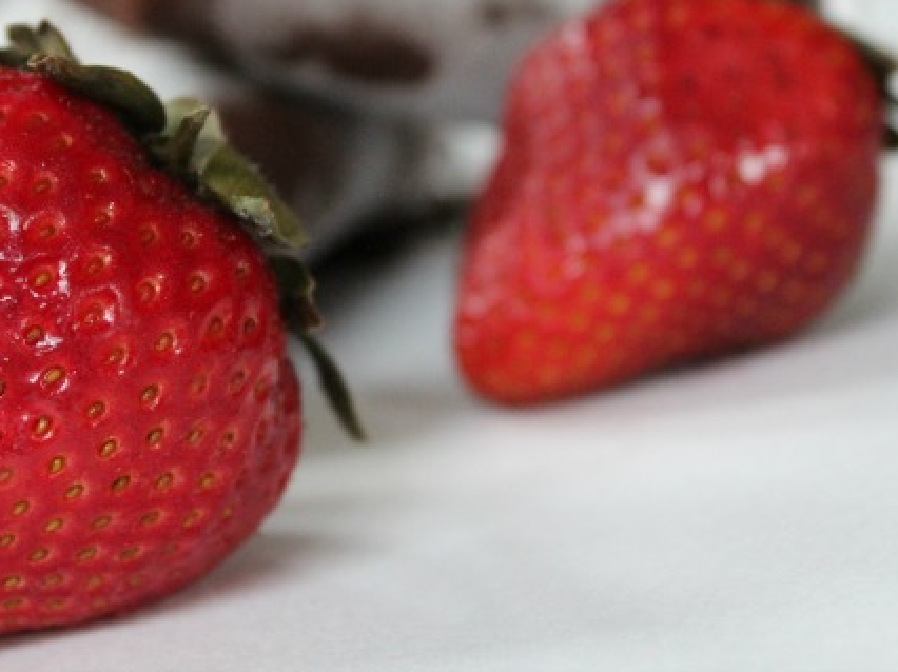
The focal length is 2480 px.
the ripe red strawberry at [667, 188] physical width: 0.032 m
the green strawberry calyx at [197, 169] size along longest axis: 0.037 m
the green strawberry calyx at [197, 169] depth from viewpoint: 0.176 m
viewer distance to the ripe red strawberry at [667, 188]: 0.203 m
